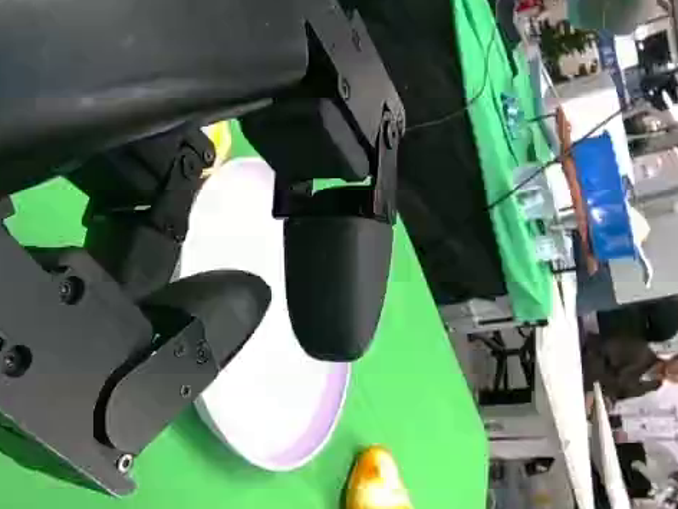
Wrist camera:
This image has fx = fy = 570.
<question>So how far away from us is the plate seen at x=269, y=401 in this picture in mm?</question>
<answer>362 mm</answer>
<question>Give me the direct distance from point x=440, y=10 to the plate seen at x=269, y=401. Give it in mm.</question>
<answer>777 mm</answer>
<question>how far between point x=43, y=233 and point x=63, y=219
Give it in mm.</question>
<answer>14 mm</answer>
